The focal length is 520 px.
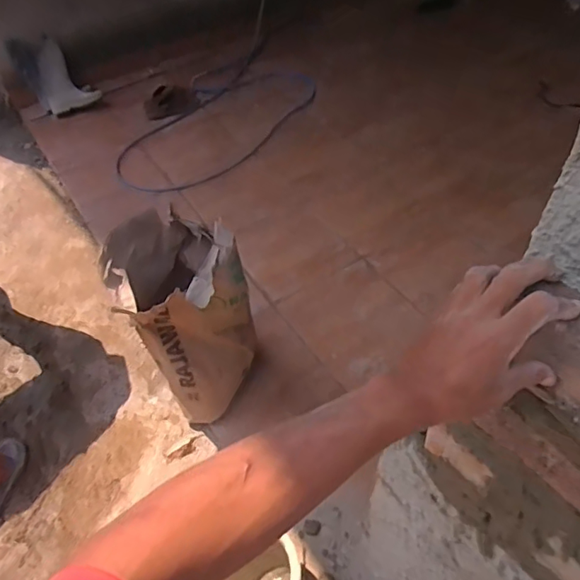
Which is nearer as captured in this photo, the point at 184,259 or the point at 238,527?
the point at 238,527

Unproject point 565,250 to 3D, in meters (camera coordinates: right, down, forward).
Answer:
(0.222, -0.032, 0.415)

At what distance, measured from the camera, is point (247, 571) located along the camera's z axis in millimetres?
1158

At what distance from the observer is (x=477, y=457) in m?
0.553

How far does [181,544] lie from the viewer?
309 millimetres

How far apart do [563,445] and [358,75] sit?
2372 millimetres

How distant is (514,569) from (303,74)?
92.94 inches

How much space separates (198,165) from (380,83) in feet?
3.242

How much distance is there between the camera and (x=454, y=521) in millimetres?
674

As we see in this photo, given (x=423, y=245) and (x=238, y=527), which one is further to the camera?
(x=423, y=245)

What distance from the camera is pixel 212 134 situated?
226.4 centimetres

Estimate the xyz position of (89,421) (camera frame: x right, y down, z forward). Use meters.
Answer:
(-0.639, 0.418, 1.643)

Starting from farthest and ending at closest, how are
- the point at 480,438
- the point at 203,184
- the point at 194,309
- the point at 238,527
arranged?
1. the point at 203,184
2. the point at 194,309
3. the point at 480,438
4. the point at 238,527

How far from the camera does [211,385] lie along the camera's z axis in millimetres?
1411

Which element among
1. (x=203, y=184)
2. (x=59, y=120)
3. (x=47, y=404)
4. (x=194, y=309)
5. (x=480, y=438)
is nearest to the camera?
(x=480, y=438)

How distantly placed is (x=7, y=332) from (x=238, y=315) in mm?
1018

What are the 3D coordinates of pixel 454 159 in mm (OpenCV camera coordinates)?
(669, -531, 2097)

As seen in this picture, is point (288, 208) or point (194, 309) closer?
point (194, 309)

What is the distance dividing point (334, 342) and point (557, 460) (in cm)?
128.5

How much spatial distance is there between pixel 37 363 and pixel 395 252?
1240mm

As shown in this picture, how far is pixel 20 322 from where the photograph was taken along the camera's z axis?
1.844 metres

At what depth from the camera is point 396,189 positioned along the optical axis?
79.69 inches

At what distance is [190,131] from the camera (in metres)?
2.276
